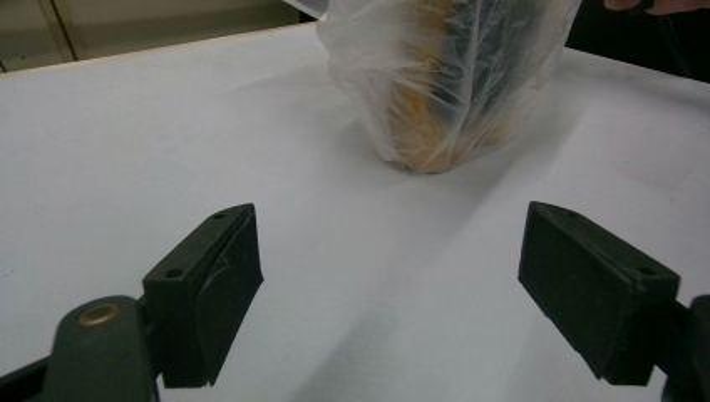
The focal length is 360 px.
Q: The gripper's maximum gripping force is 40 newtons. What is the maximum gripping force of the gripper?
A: 40 newtons
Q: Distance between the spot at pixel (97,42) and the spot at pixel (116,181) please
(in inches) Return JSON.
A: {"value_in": 55.9}
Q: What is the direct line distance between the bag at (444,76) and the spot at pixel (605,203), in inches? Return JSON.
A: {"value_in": 5.7}
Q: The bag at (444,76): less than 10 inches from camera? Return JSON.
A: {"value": true}
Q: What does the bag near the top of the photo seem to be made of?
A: Thin, translucent plastic
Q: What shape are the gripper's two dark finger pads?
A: They are blocky, with flat faces and angled edges.
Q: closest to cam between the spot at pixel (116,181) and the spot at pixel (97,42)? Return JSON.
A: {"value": "spot at pixel (116,181)"}
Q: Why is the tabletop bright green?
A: The tabletop isn't green; it is white or pale grey.
